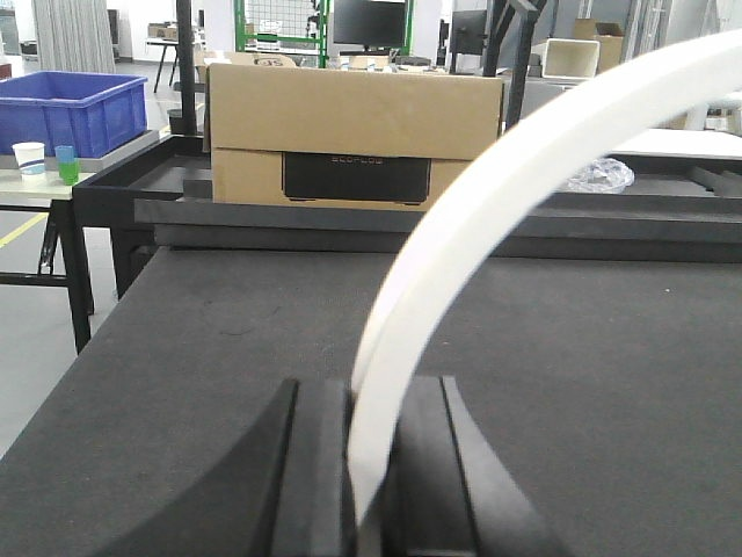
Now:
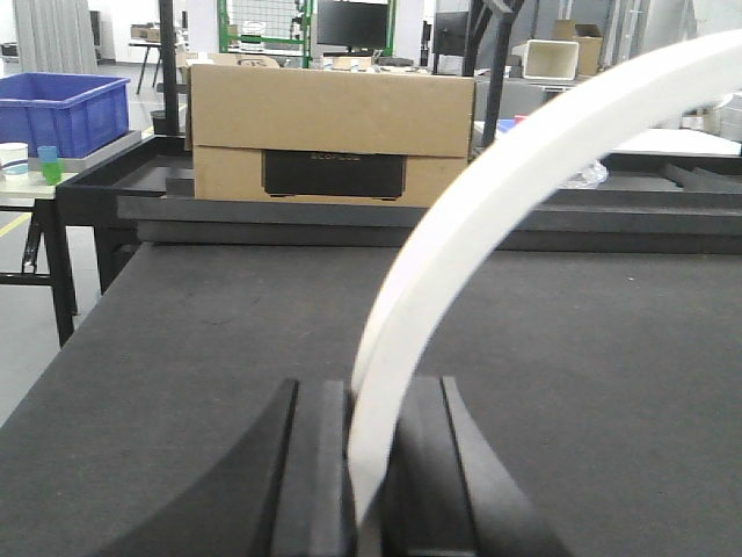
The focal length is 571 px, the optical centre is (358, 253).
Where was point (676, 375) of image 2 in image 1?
[722, 396]
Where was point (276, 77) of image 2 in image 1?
[295, 77]
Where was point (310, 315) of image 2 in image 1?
[331, 325]
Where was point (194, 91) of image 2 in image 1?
[212, 91]
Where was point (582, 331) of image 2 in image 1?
[619, 346]
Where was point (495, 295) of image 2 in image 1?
[525, 306]
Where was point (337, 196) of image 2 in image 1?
[359, 200]
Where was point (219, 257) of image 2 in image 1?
[237, 262]
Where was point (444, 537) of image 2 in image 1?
on the gripper
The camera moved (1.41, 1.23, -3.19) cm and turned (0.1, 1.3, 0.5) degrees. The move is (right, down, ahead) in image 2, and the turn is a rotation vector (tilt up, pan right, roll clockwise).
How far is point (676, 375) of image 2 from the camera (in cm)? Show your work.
Match in image 1: (722, 396)
Lens distortion: small
With the camera's turn undone = (722, 396) rotated by (-0.1, -1.3, -0.5) degrees = (705, 392)
Parallax in x = 705 - 676 = 29 px
Pixels from centre = 705 - 358 = 347 px
Depth = (focal length × move right - pixels from centre × move ahead) / parallax = (571 × 1.41 - 347 × (-3.19)) / 29 = (805.11 - (-1106.93)) / 29 = 1912.04 / 29 = 65.9 cm
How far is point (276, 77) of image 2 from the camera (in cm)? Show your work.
Match in image 1: (295, 77)
Lens distortion: small
With the camera's turn undone = (295, 77) rotated by (-0.1, -1.3, -0.5) degrees = (280, 78)
Parallax in x = 280 - 276 = 4 px, too small to triangulate
Depth ≈ 90.3 cm
